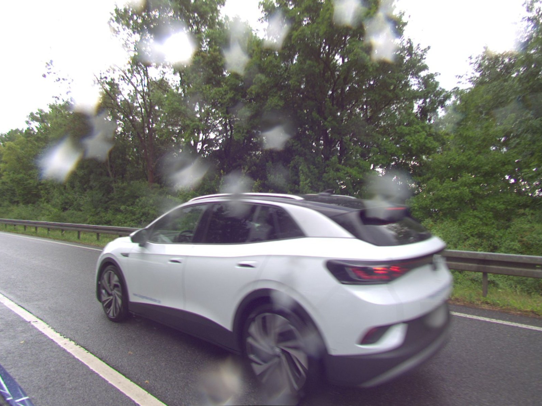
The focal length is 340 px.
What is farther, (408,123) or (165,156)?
(165,156)

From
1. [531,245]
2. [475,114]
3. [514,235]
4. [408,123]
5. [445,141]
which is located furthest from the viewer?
[445,141]

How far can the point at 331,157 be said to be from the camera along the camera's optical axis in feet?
38.9

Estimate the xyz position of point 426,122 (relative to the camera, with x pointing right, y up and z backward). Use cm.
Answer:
(515, 259, -1132)

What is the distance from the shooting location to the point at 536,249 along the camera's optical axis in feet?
5.76

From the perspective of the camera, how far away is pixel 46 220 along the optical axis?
21345 millimetres

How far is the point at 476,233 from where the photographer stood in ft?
6.28

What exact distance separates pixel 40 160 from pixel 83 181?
36.2 ft

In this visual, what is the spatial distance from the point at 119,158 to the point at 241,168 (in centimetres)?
1367

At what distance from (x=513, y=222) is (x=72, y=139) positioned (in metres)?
22.8

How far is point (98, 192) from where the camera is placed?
72.4ft

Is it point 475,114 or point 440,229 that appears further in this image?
point 475,114

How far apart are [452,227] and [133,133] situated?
939 inches

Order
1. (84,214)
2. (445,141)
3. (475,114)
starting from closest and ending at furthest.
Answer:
(475,114)
(445,141)
(84,214)

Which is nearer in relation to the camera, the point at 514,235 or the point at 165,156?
the point at 514,235

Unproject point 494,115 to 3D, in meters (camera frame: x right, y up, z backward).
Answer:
(9.37, 3.58, -14.43)

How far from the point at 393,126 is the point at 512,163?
540cm

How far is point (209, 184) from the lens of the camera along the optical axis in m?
15.2

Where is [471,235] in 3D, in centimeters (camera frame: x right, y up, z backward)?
(112, -18, -192)

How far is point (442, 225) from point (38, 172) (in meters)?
35.8

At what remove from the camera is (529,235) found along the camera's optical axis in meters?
1.76

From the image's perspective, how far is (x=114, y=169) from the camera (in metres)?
25.0

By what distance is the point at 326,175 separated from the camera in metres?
11.8
